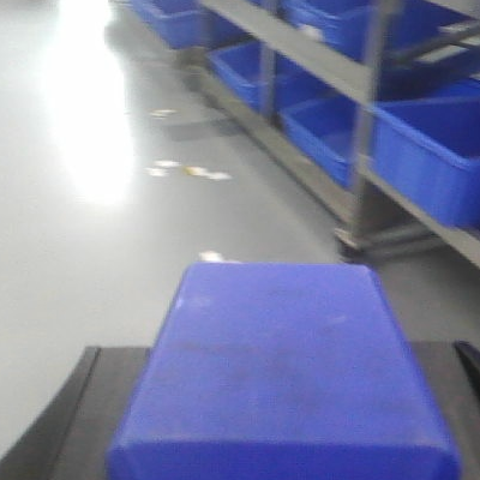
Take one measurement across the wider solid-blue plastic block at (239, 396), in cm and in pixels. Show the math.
Actual size ≈ 4.3 cm
Opposite edges: (132, 396), (431, 396)
Size in the image = 431 - 132 = 299 px
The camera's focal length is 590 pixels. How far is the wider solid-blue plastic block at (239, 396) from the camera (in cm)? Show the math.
Depth = focal length · actual size / size in the image = 590 · 4.3 / 299 = 8.5 cm
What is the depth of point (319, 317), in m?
0.104
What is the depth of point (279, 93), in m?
2.006
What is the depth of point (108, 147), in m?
2.401
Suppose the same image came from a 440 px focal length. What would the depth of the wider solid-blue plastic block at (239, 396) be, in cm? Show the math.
Depth = focal length · actual size / size in the image = 440 · 4.3 / 299 = 6.3 cm
